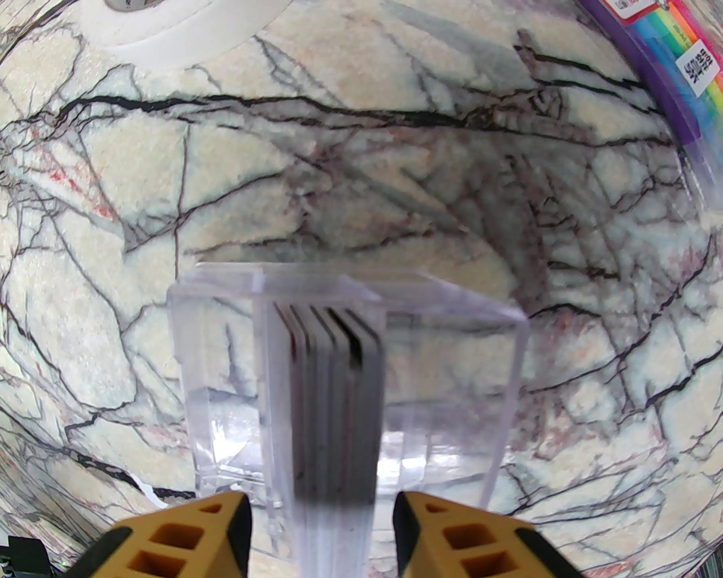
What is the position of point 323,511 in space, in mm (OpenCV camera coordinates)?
(-1, 52, 79)

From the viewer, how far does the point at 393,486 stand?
0.152 meters

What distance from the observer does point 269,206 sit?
147mm

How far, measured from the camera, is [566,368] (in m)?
0.133

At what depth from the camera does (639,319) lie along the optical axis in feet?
0.400

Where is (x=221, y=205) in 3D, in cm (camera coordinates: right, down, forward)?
(-4.3, -3.6, 15.1)

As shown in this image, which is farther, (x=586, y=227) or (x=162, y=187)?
(x=162, y=187)

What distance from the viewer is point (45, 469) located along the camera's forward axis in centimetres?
22.3

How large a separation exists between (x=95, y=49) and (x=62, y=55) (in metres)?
0.039

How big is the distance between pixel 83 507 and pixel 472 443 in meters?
0.293

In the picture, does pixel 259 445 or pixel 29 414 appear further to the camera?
pixel 29 414

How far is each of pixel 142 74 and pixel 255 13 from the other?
2.72 inches

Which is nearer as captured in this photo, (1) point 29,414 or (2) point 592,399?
(2) point 592,399

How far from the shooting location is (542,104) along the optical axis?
118mm

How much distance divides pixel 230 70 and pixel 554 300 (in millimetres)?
167

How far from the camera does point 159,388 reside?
173 millimetres

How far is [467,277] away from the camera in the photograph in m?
0.136
